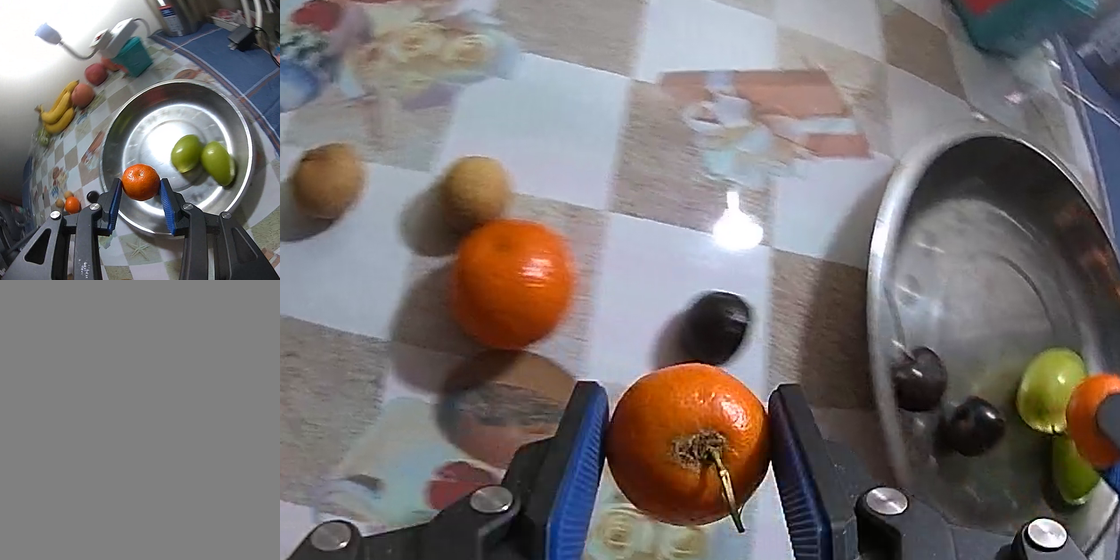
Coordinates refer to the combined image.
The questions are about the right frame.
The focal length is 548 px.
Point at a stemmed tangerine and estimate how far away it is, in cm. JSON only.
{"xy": [688, 443], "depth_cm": 10.4}
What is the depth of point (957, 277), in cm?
25.0
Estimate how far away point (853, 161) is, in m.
0.248
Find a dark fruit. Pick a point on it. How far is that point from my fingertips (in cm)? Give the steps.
Where the fingertips would meet: at (680, 395), depth ≈ 13.1 cm
Dark fruit: at (715, 326), depth ≈ 17.9 cm
Ahead = object depth − fingertip depth = 17.9 − 13.1 = 4.8 cm
Right of the fingertips ≈ 1.1 cm
Down from the fingertips ≈ -1.1 cm
Distance = √(ahead² + right² + down²) = √(4.8² + 1.1² + (-1.1)²) = 5.0 cm
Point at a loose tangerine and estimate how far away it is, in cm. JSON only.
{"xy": [515, 283], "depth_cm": 15.0}
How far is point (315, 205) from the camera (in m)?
0.149
